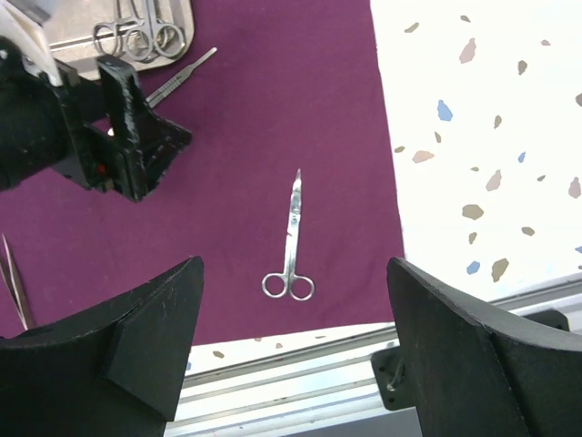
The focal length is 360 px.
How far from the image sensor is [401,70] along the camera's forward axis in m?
0.32

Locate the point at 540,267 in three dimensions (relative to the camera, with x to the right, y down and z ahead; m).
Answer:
(0.242, 0.043, 0.353)

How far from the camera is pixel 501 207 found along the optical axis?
0.34 m

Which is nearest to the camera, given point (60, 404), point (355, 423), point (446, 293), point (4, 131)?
point (60, 404)

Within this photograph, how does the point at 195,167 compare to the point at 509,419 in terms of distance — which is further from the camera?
the point at 195,167

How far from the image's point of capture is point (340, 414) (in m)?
0.41

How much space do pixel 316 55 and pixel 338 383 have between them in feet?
1.11

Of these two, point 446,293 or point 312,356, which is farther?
point 312,356

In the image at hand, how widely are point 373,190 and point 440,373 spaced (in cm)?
26.3

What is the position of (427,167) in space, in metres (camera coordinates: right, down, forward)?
(0.122, -0.054, 0.337)

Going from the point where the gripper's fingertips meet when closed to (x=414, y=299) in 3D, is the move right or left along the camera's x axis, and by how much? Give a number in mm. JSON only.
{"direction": "right", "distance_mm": 39}

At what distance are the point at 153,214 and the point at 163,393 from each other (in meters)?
0.29

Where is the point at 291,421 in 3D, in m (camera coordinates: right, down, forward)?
(-0.008, 0.229, 0.413)

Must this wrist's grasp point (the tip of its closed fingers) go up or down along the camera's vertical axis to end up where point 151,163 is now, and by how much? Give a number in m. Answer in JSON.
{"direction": "up", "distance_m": 0.063}

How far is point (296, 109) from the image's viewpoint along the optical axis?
332 millimetres

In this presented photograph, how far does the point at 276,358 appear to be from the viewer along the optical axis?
0.40m

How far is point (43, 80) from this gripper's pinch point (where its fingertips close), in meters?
0.17

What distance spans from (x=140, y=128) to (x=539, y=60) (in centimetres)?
33.4

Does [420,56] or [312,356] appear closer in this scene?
[420,56]

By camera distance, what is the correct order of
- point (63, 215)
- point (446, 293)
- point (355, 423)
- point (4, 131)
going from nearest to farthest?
1. point (446, 293)
2. point (4, 131)
3. point (63, 215)
4. point (355, 423)

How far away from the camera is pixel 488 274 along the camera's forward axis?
35.8 cm

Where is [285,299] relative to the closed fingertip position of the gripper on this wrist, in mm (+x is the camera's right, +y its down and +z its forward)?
(-13, 62, 228)

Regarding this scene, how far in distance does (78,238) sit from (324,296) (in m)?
0.27

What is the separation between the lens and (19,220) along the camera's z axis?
1.235 feet

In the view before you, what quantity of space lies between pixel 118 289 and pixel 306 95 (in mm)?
285

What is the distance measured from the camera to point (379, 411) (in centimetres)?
39.8

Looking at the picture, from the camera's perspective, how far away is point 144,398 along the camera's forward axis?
9.1cm
